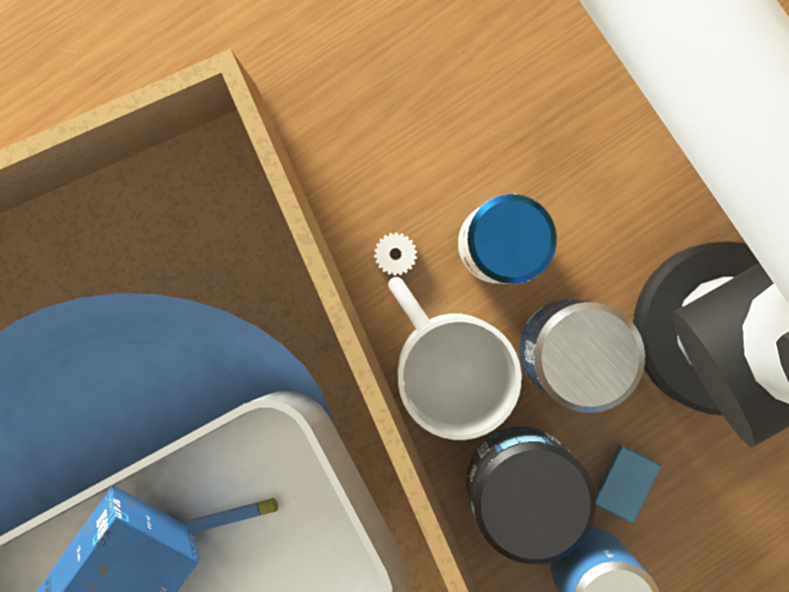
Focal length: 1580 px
- What's the 3D distance the gear at [404, 250] to the can at [582, 354]? Use millimetres.
- 163 mm
- Estimate the camera's range to the surface at [342, 402]. Use millimetres.
- 1057 mm
- Are the camera and the gear at [404, 250] separated by more than 500 mm? Write 1 for yes and 0 for no.
- 1
- How far is the can at [582, 354] from me, looking through this camera? Use millimetres.
- 938 mm
- which one is more distant the surface at [200, 132] or the surface at [776, 12]
- The surface at [200, 132]
- From where this photo was taken, how far away is the block at [626, 482]? Use millimetres.
- 1043 mm
- Estimate how far from the lens the surface at [735, 267] is. Use millimetres.
- 1024 mm
- Can you tell how far the surface at [591, 582] is from the camera? Use millimetres.
- 927 mm
